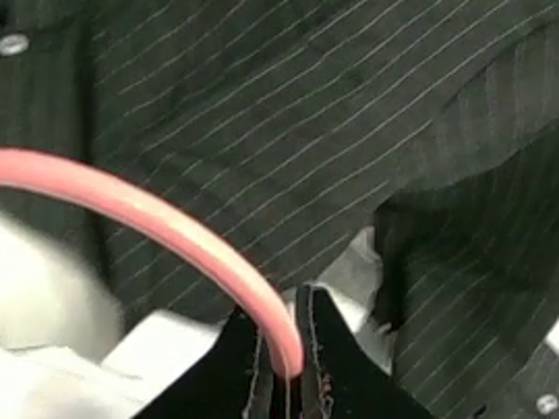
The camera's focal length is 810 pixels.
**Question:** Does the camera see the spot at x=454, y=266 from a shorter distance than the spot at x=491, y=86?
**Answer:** nope

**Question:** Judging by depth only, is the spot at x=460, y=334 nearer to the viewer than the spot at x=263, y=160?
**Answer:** nope

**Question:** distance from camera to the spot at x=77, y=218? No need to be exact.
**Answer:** about 43 cm

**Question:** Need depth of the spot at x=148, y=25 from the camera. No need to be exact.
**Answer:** about 39 cm

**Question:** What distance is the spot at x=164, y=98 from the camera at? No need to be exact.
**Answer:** about 39 cm

